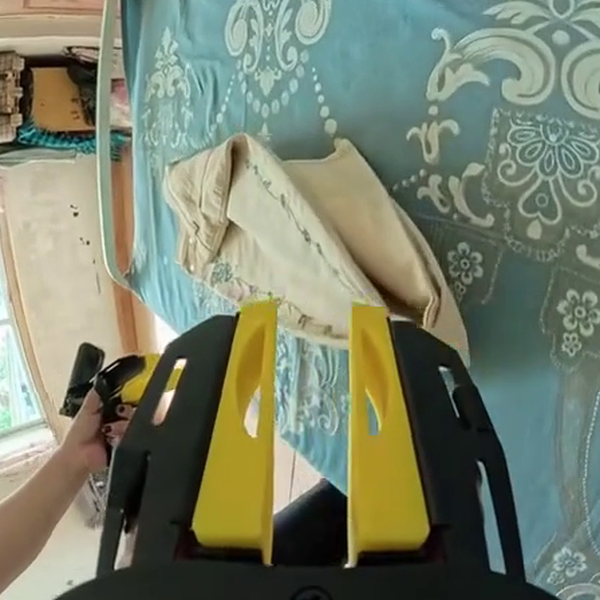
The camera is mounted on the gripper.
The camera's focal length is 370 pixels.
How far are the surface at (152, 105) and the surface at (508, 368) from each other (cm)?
roughly 83.9 cm
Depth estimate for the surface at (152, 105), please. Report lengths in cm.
roughly 73.9 cm
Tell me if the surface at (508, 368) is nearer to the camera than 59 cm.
yes
